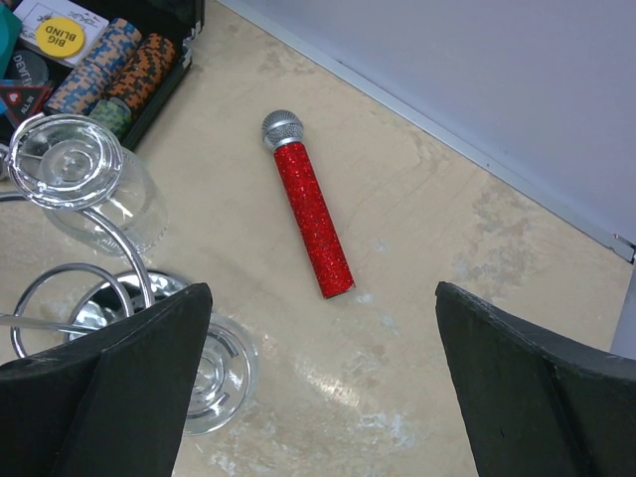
Along the line the hand is pointing, how far ahead of the fingertips does the red glittery cylinder lie?
Answer:
about 21.5 cm
